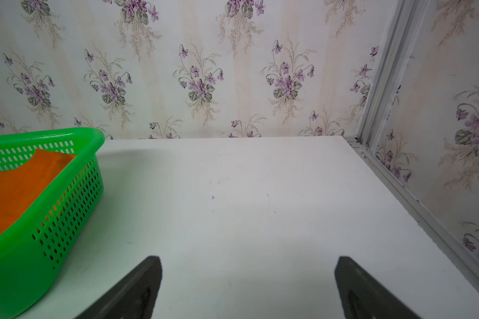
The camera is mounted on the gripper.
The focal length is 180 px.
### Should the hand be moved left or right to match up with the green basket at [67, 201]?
Left.

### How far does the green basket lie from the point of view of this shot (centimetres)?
~22.1 centimeters.

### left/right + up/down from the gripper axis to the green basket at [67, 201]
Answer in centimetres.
Left: 21.6 centimeters; down: 5.1 centimeters.

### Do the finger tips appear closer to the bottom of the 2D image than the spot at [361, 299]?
No.

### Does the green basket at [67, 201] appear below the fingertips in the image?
No.

